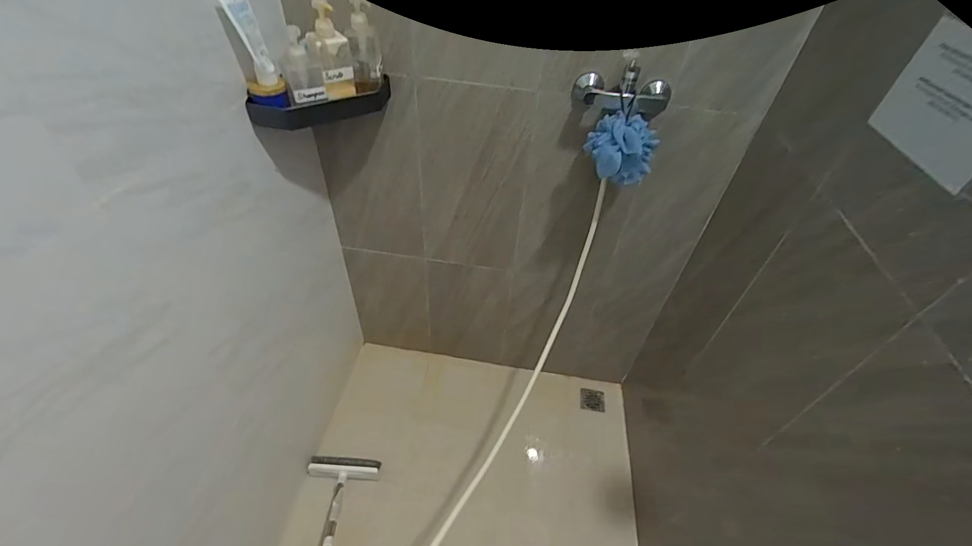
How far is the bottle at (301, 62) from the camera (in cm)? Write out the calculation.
Opposite edges: (290, 24), (309, 104)
Physical span: about 16.1 cm
Apparent span = sqrt((309 - 290)^2 + (104 - 24)^2) = 82 px
Focal length: about 420 px
Depth = focal length * physical span / apparent span = 420 * 16.1 / 82 = 82.5 cm
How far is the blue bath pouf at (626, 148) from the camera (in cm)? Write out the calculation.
Opposite edges: (583, 145), (658, 145)
Physical span: about 16.3 cm
Apparent span = 658 - 583 = 75 px
Depth = focal length * physical span / apparent span = 420 * 16.3 / 75 = 91.3 cm
